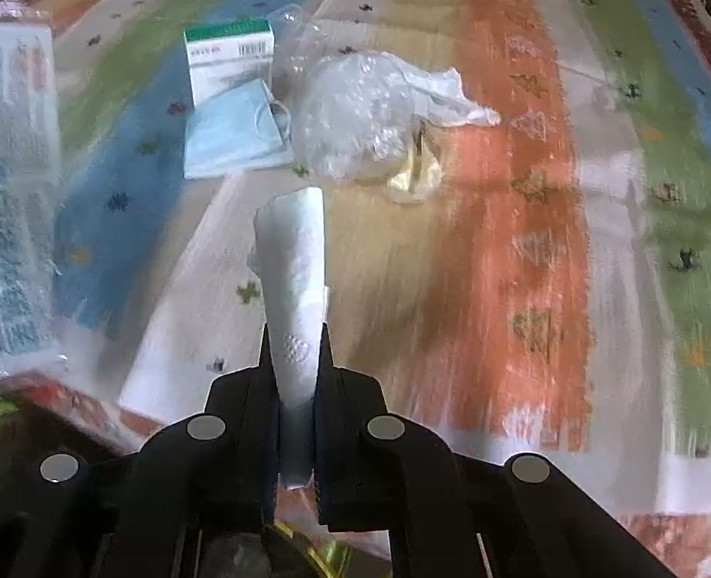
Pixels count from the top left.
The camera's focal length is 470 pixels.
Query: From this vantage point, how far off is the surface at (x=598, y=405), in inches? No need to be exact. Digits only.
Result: 11
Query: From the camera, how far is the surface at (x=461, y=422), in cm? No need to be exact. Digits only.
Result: 26
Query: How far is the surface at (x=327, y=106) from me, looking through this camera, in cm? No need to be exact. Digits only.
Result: 31
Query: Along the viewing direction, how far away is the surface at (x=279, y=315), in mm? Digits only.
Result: 96
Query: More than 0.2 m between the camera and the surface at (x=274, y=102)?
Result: Yes
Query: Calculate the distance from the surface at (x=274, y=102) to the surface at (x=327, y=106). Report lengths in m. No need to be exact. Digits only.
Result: 0.06
